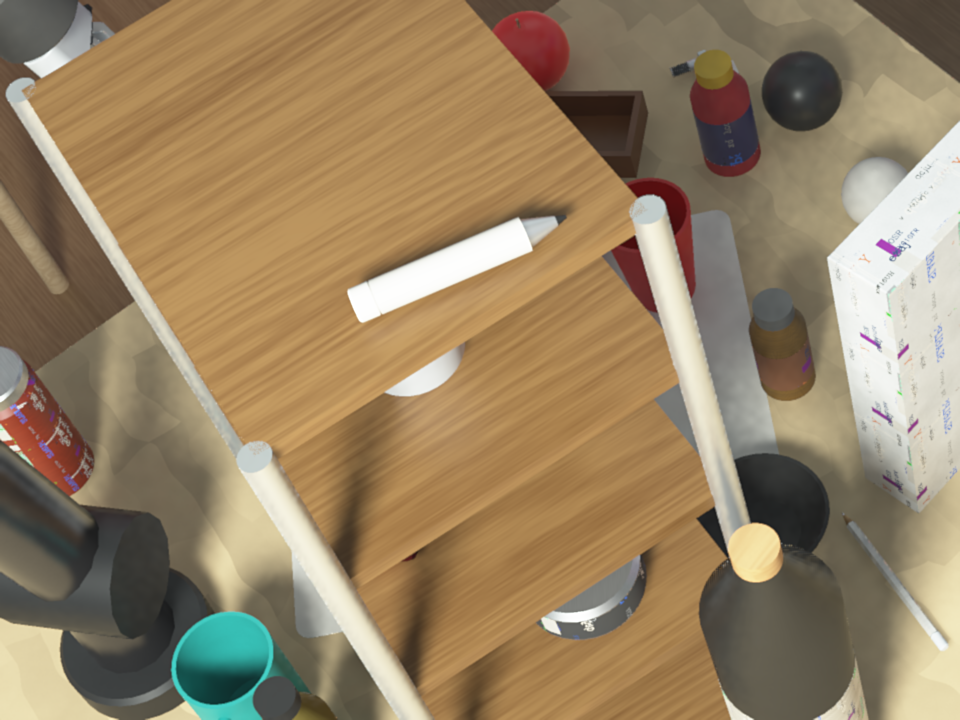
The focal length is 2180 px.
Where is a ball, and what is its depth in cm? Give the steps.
Pixel: (802, 91)
Edges: (765, 109), (837, 73)
Apparent size = sqrt((837 - 765)^2 + (109 - 73)^2) = 80 px
Real size: about 6.5 cm
Depth = focal length * real size / apparent size = 2180 * 6.5 / 80 = 177.1 cm
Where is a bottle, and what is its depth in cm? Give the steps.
Pixel: (779, 633)
Edges: (706, 643), (845, 614)
Apparent size = sqrt((845 - 706)^2 + (643 - 614)^2) = 142 px
Real size: about 8.5 cm
Depth = focal length * real size / apparent size = 2180 * 8.5 / 142 = 130.5 cm
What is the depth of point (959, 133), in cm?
142.2
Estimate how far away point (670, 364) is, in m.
1.198
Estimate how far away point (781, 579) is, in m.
1.274
